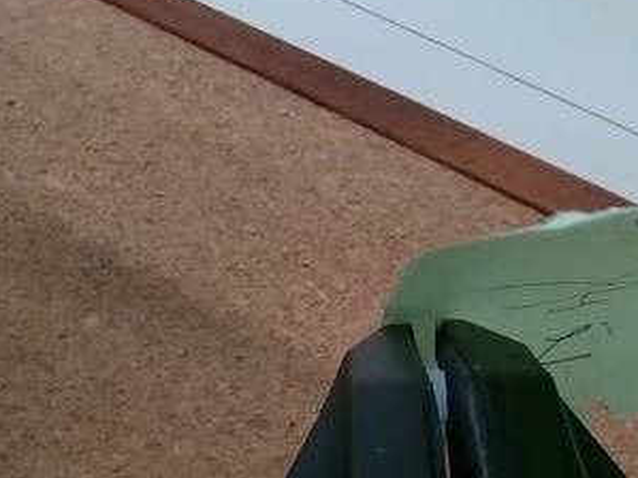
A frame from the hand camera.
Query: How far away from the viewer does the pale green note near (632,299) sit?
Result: Measured from the camera, the pale green note near (632,299) is 10.3 cm away.
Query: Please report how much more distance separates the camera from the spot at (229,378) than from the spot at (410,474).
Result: In this image, the spot at (229,378) is behind the spot at (410,474) by roughly 10.6 cm.
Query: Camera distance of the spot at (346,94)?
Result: Along the camera's viewing axis, the spot at (346,94) is 24.5 cm out.
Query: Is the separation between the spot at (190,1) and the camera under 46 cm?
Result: Yes
